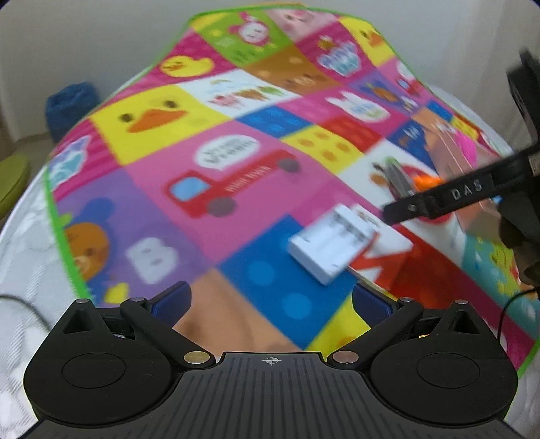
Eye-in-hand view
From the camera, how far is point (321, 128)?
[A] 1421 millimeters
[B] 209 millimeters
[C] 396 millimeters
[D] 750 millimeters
C
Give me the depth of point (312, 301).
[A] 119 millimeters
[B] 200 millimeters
B
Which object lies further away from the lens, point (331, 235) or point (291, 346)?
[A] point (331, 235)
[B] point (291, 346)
A
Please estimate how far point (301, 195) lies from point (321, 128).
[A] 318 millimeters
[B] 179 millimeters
B
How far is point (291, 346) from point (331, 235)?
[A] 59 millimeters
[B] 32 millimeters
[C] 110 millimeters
C
